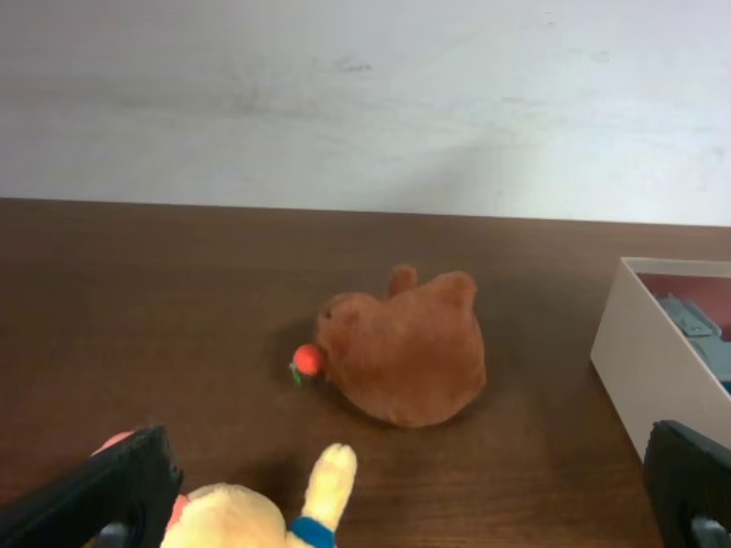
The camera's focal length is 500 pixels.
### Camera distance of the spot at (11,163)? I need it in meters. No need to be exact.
0.62 meters

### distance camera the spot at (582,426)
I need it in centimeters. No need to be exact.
32 centimeters

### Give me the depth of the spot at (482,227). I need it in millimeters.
591 millimeters

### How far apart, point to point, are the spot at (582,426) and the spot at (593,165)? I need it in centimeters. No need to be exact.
38 centimeters

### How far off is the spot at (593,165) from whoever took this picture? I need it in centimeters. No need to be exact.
58 centimeters

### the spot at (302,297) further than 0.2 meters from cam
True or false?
true

